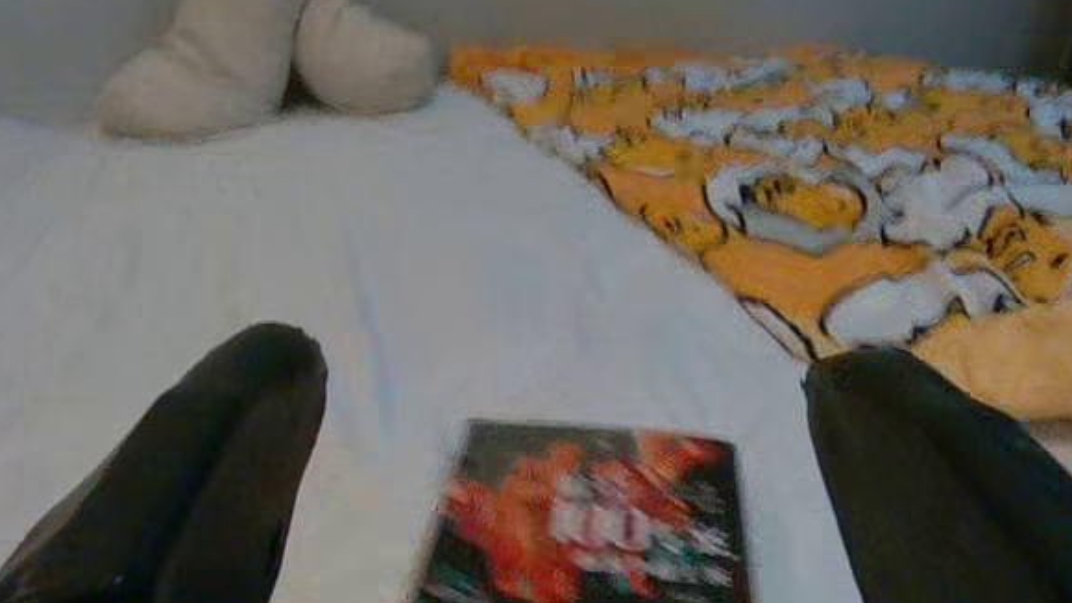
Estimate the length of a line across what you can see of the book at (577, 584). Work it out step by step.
True size ≈ 13.4 cm
Edge pixels: (422, 584), (747, 584)
Size in pixels = 747 - 422 = 325 px
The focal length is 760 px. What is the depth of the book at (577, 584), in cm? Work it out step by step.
Depth = focal length * true size / size in pixels = 760 * 13.4 / 325 = 31.3 cm
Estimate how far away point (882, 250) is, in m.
0.583
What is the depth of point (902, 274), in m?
0.544
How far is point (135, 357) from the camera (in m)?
0.500
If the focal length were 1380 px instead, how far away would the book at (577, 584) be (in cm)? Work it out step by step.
Depth = focal length * true size / size in pixels = 1380 * 13.4 / 325 = 56.9 cm
